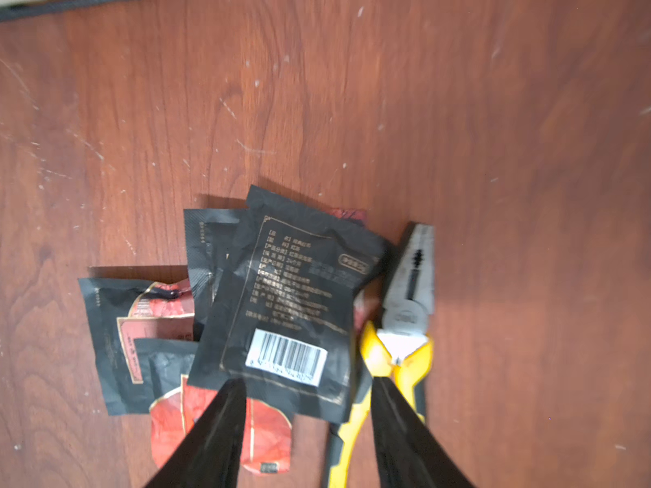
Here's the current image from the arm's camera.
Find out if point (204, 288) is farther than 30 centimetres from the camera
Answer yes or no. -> No
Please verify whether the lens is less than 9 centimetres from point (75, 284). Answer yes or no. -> No
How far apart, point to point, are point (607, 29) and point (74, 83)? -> Approx. 24.8 centimetres
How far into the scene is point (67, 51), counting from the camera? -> Approx. 12.4 centimetres
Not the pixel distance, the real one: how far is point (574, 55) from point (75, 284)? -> Approx. 27.0 centimetres
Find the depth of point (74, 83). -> Approx. 12.7 centimetres
